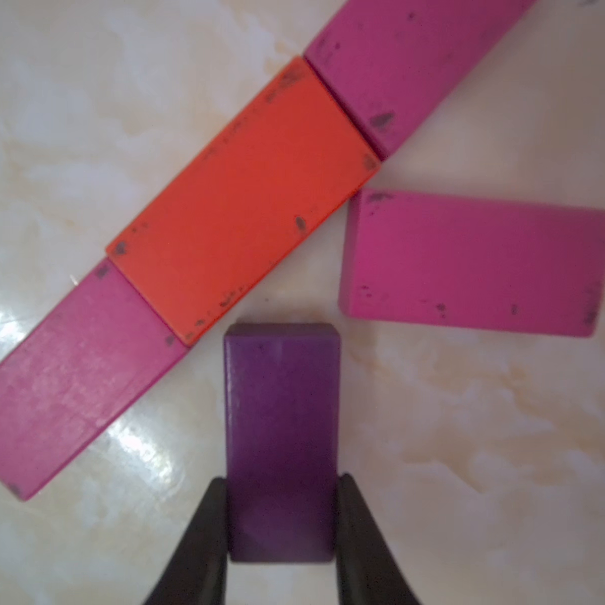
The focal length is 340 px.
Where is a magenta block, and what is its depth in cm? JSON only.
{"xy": [103, 347], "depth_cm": 8.4}
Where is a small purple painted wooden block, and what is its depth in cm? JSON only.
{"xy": [392, 53], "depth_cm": 7.5}
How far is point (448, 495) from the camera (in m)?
0.104
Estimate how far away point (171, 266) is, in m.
0.081
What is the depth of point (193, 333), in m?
0.084
